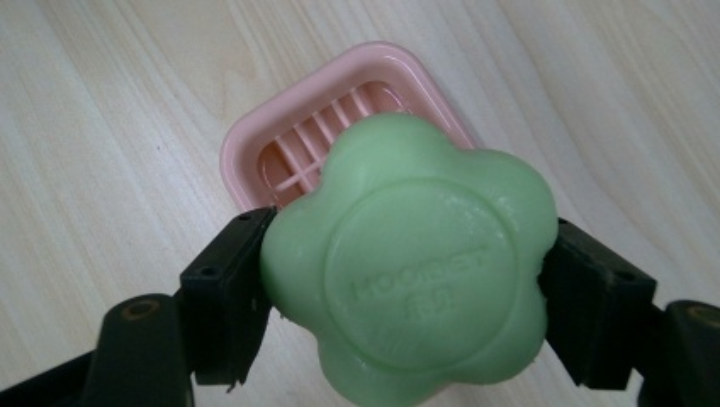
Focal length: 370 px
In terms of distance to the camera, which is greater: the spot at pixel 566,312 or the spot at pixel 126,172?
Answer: The spot at pixel 126,172 is further.
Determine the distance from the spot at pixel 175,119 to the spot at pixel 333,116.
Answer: Somewhere around 3.0 in.
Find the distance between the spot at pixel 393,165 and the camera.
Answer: The depth is 2.7 in.
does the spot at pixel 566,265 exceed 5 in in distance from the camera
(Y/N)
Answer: N.
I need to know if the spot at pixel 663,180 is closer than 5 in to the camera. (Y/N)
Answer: N.
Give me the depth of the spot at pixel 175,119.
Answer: That's 6.6 in.
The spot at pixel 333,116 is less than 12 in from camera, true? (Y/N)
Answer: Y.
